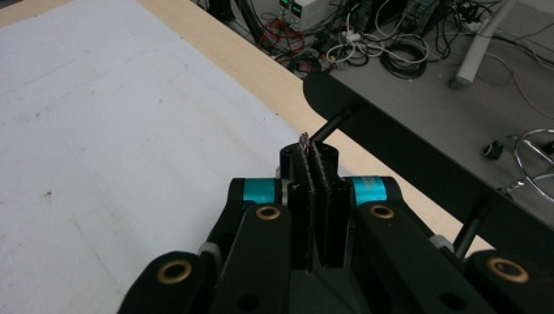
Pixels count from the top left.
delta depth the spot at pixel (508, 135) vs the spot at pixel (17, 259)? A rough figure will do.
Just about 900 mm.

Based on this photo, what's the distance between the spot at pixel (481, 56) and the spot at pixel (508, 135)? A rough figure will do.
Best guess: 397 mm.

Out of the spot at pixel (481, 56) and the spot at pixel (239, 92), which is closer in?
Going with the spot at pixel (239, 92).

